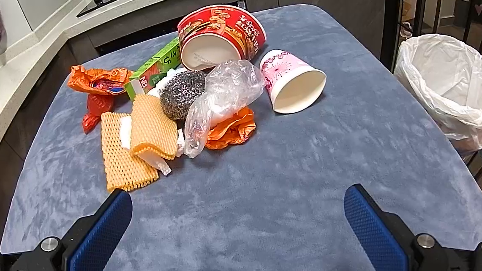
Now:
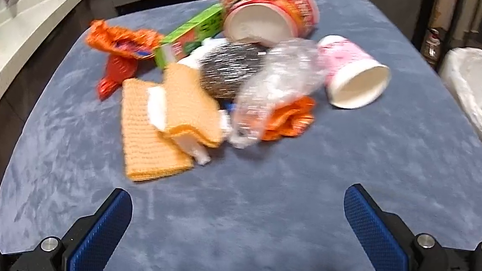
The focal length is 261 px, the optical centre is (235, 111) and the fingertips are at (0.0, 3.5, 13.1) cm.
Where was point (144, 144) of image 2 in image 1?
[120, 164]
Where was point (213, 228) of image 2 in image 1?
[176, 225]
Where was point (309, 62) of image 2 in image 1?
[242, 78]
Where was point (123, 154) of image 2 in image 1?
[105, 174]
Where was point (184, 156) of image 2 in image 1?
[152, 170]
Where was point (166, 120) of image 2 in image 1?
[130, 142]
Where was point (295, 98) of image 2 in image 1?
[234, 111]
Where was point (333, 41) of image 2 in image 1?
[273, 55]
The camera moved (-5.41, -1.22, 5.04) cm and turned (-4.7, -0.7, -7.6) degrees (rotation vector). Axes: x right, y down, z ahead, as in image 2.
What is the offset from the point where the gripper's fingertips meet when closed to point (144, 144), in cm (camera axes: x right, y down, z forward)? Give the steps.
In image 1: (120, 164)
Lens distortion: too large to triangulate
Depth by eye: about 26.2 cm
Right of the camera: about -9.7 cm
Down from the camera: about 3.5 cm
Offset = (right, down, depth) - fingertips = (-9.7, 3.5, 26.2) - (0.0, 3.5, 13.1) = (-9.7, 0.0, 13.1) cm
Would the fingertips close on that exact spot? no
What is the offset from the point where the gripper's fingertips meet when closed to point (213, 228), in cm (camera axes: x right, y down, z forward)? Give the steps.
In image 1: (176, 225)
Lens distortion: too large to triangulate
Depth by eye: about 21.3 cm
Right of the camera: about -2.0 cm
Down from the camera: about 10.3 cm
Offset = (right, down, depth) - fingertips = (-2.0, 10.3, 21.3) - (0.0, 3.5, 13.1) = (-2.0, 6.8, 8.2) cm
Would the fingertips close on that exact spot? no
